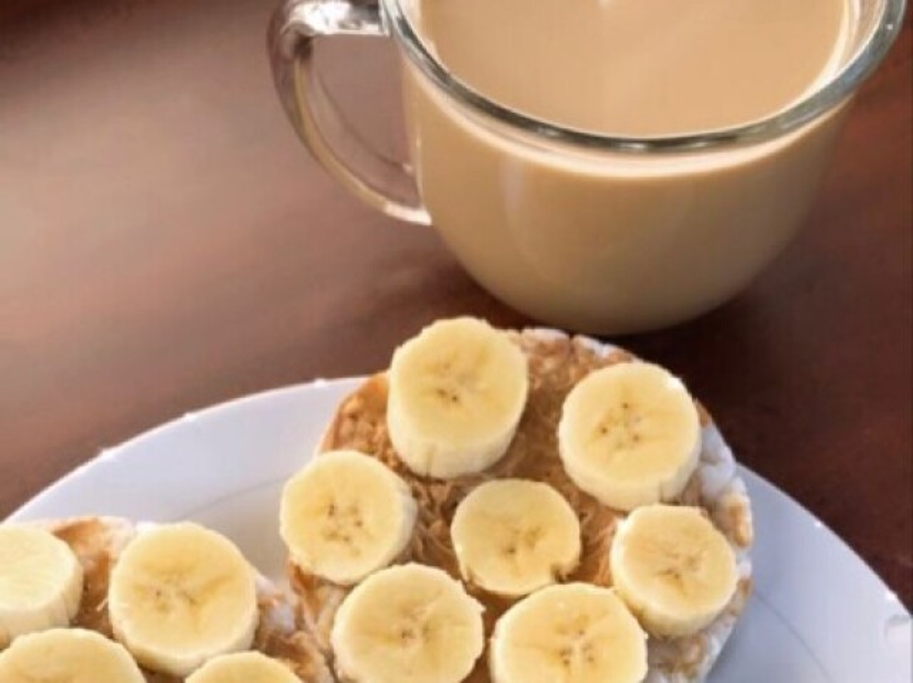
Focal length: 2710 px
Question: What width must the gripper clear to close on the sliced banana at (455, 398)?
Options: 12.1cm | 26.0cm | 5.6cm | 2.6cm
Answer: 2.6cm

